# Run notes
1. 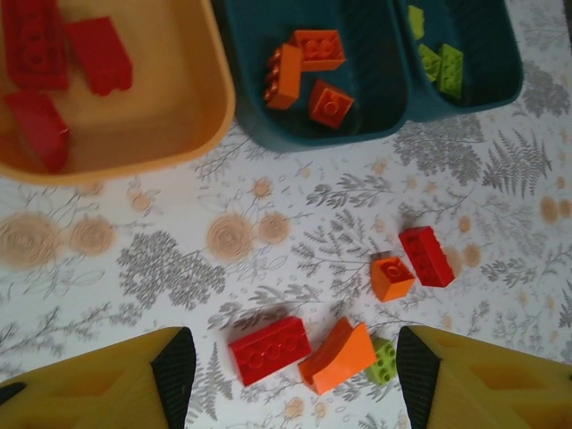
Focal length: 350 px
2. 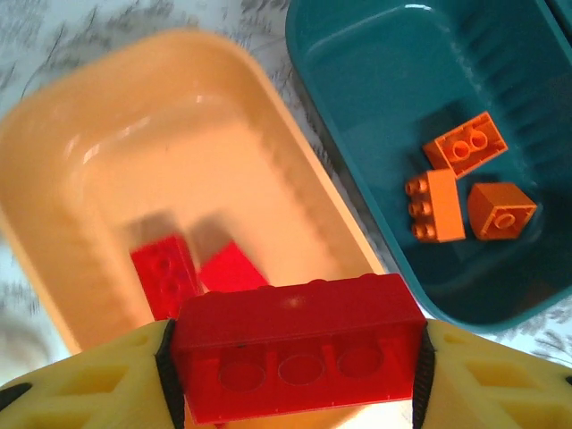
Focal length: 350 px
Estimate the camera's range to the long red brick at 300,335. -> 3.3 inches
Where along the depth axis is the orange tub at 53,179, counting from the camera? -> 8.5 inches
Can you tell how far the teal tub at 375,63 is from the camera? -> 10.7 inches
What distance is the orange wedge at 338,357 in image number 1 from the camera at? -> 11.7 inches
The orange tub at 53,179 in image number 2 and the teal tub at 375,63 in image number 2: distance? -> 9.6 inches
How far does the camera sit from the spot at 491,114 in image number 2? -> 10.8 inches
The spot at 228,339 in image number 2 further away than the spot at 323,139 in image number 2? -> nope
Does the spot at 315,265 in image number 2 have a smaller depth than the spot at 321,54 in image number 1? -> yep
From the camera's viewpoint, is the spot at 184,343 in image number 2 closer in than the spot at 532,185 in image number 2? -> yep
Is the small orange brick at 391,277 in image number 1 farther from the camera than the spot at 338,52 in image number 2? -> yep
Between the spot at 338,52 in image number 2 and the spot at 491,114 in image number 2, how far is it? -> 5.2 inches
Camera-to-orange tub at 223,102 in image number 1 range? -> 9.9 inches
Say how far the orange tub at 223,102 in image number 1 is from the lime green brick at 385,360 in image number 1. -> 10.6 inches
